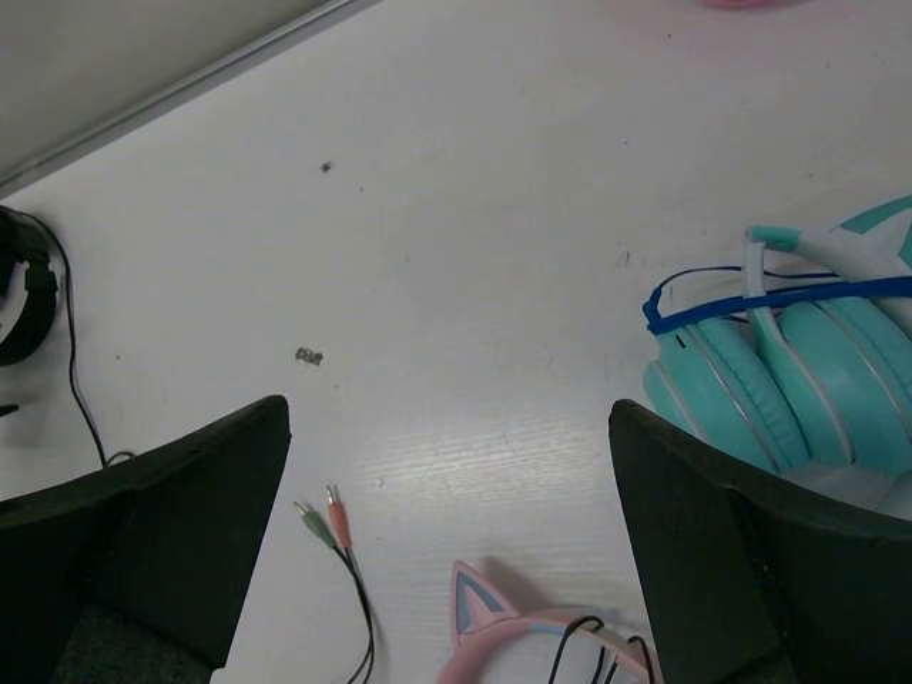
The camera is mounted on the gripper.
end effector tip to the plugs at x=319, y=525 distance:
31.9 cm
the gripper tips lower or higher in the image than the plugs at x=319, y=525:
higher
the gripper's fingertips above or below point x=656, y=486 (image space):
above
